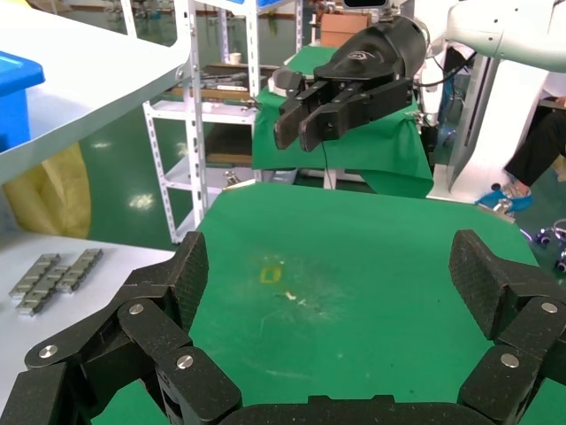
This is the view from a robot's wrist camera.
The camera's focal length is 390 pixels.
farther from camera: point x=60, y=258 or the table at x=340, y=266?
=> In this photo, of point x=60, y=258 and the table at x=340, y=266, the more distant one is point x=60, y=258.
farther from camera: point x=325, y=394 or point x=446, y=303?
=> In this photo, of point x=325, y=394 and point x=446, y=303, the more distant one is point x=446, y=303.
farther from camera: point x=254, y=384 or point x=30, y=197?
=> In this photo, of point x=254, y=384 and point x=30, y=197, the more distant one is point x=30, y=197.
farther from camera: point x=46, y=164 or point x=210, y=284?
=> In this photo, of point x=46, y=164 and point x=210, y=284, the more distant one is point x=46, y=164.
